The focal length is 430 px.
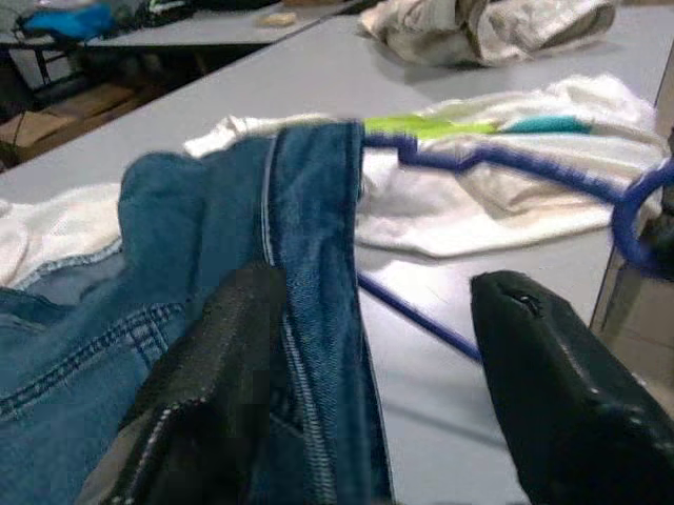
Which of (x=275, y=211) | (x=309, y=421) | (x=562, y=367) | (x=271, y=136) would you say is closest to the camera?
(x=562, y=367)

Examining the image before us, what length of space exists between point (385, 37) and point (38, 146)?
0.932m

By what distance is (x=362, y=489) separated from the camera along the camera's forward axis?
0.085m

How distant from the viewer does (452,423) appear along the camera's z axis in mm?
215

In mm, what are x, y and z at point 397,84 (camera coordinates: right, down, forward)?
(81, -233, 594)

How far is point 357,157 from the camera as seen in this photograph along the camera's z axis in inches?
6.17

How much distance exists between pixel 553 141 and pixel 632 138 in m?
0.068

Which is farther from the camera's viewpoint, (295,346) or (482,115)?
(482,115)

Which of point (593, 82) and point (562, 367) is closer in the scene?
point (562, 367)

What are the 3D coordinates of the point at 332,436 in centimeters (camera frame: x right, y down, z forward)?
(-0.1, 3.9, 9.0)

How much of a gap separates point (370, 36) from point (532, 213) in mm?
632

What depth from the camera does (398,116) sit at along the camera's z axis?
1.579ft

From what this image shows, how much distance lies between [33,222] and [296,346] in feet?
1.415

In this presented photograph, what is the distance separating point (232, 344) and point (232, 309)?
0.010 metres

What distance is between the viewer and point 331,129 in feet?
0.532

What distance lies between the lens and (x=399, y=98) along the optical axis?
0.554m

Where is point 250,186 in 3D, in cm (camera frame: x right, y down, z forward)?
(-3.2, -2.3, 15.2)

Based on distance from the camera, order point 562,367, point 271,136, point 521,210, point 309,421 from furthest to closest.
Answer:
1. point 521,210
2. point 271,136
3. point 309,421
4. point 562,367

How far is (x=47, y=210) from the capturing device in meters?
0.431

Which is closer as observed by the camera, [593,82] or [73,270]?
[73,270]

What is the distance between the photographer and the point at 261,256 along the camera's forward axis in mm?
126

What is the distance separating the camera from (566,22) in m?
0.588

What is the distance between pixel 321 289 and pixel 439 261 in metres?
0.205
